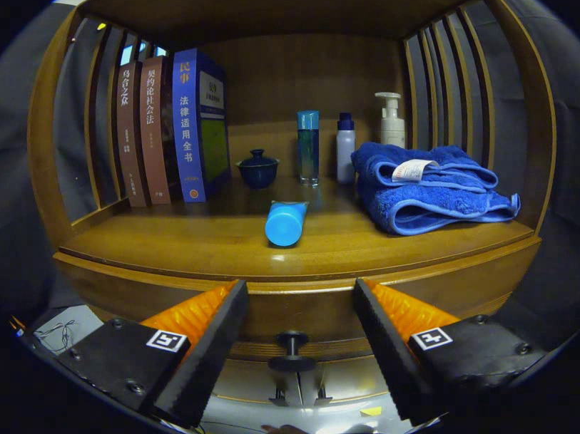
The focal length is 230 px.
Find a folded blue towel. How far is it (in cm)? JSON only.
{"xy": [431, 191], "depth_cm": 19.3}
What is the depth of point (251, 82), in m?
0.42
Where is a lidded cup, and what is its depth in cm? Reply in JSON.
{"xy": [257, 169], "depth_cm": 36.7}
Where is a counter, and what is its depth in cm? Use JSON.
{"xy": [196, 243], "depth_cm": 19.6}
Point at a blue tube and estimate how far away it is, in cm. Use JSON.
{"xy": [287, 222], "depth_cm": 18.8}
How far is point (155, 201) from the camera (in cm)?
32.0
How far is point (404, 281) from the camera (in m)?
0.13
